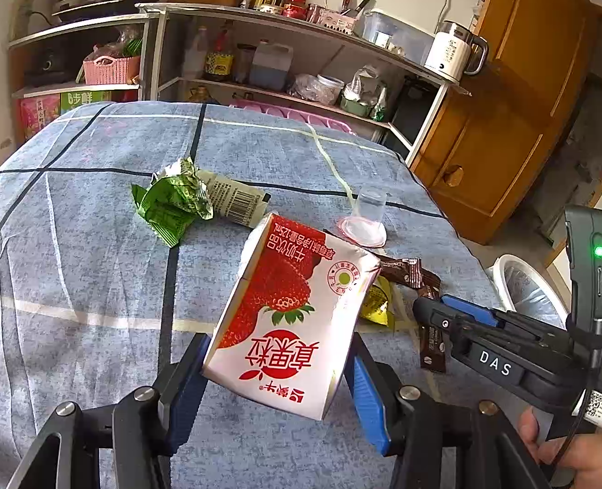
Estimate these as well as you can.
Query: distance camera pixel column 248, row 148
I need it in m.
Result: 0.322 metres.
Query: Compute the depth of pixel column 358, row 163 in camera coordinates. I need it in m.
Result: The depth is 0.380 metres.
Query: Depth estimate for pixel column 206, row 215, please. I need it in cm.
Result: Roughly 18.9 centimetres.
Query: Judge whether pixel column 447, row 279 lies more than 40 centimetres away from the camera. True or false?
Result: False.
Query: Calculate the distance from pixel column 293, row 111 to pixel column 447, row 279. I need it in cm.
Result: My estimate is 109.6 centimetres.
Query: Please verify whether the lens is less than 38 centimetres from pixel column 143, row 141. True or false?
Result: True.
